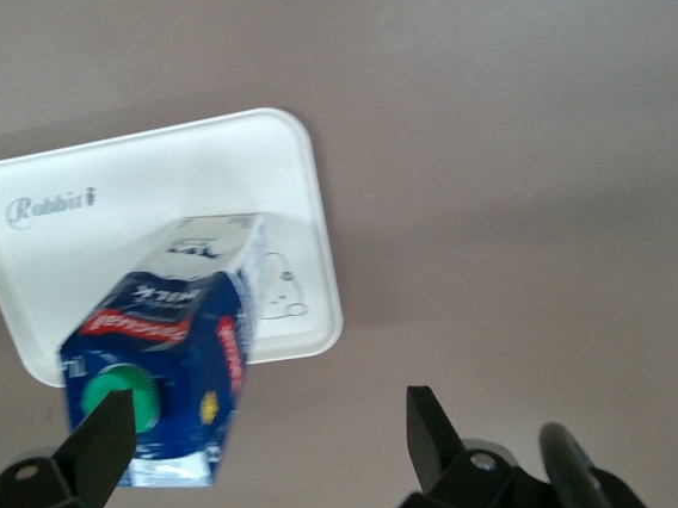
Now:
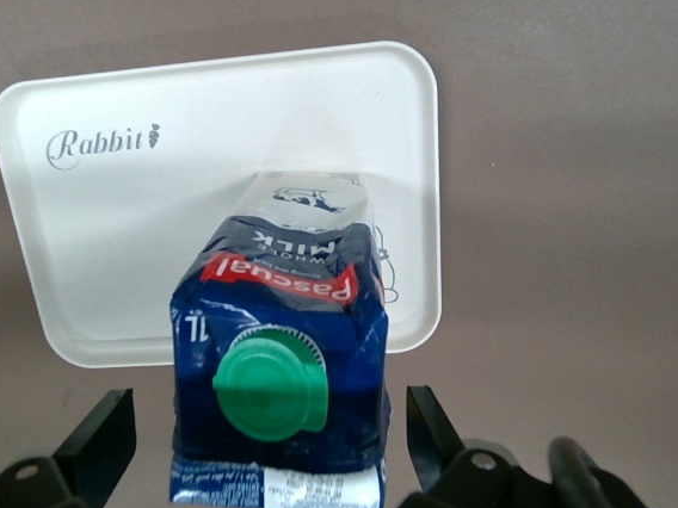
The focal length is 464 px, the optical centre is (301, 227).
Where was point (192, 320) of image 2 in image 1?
[74, 363]
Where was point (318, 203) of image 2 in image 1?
[203, 251]
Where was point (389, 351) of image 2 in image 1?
[301, 355]
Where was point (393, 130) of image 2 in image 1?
[281, 176]
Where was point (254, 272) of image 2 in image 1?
[121, 324]
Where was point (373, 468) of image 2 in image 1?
[197, 453]
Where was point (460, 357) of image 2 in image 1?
[367, 354]
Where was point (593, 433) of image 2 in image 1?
[490, 409]
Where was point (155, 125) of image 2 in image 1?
[91, 188]
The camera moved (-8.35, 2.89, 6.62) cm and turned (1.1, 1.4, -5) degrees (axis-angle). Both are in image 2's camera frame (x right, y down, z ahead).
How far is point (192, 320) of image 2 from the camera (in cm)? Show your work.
Same point in image 1: (74, 363)
Lens distortion: small
Without the rotation = (74, 363) rotated by (-1.1, -1.4, 5) degrees = (47, 353)
Shift in x = 47 - 192 = -145 px
Pixels from centre = 47 - 301 = -254 px
Depth = (focal length * move right - pixels from centre * move ahead) / shift = (464 * (-8.35) - (-254) * 6.62) / (-145) = (-3874.4 - (-1681.48)) / (-145) = -2192.92 / (-145) = 15.1 cm
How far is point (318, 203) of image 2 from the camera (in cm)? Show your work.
Same point in image 1: (203, 251)
Lens distortion: small
Without the rotation = (203, 251) rotated by (-1.1, -1.4, 5) degrees = (189, 251)
Shift in x = 189 - 318 = -129 px
Pixels from centre = 189 - 301 = -112 px
Depth = (focal length * move right - pixels from centre * move ahead) / shift = (464 * (-8.35) - (-112) * 6.62) / (-129) = (-3874.4 - (-741.44)) / (-129) = -3132.96 / (-129) = 24.3 cm
